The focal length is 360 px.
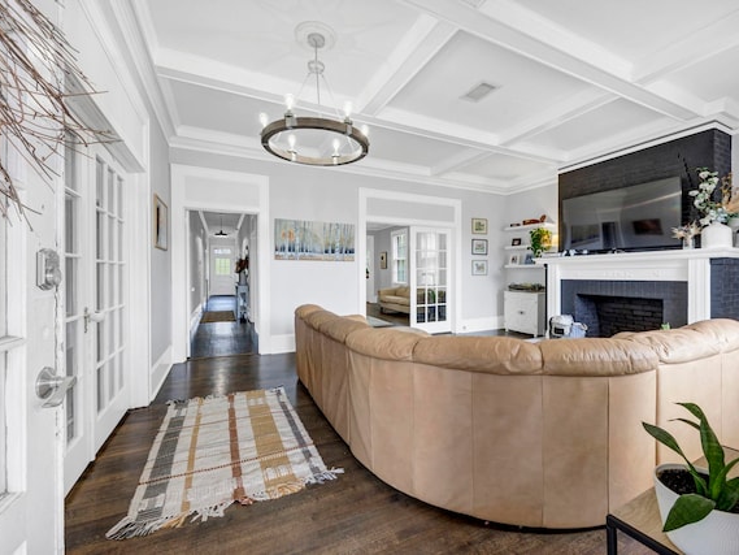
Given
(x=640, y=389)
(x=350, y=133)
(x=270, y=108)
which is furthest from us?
(x=270, y=108)

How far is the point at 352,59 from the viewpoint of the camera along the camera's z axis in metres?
3.08

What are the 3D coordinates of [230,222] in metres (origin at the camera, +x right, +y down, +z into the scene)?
(-3.85, -1.53, 10.13)

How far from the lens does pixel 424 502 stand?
1731 mm

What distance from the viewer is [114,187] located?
275cm

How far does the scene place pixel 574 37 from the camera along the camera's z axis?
2.71 meters

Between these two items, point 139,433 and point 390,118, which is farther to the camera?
point 390,118

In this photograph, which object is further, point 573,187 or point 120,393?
point 573,187

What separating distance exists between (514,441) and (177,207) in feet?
15.1

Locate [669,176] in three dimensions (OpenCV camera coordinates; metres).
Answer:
(3.55, -1.20, 4.05)

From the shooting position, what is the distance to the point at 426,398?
163 centimetres

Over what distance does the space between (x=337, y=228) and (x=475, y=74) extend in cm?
291

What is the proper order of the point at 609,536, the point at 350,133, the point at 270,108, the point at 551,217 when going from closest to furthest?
1. the point at 609,536
2. the point at 350,133
3. the point at 270,108
4. the point at 551,217

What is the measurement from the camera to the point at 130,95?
9.03ft

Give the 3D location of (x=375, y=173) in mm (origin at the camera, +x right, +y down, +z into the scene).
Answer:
(114, -1668, 5715)

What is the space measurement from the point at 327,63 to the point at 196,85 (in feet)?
4.13

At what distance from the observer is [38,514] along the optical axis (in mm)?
796

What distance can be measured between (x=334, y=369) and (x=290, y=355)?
2647 millimetres

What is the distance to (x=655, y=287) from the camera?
4022mm

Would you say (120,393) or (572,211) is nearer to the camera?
(120,393)

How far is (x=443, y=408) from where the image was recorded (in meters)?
1.59

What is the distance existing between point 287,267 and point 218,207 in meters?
1.18

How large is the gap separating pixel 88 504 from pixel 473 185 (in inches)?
252
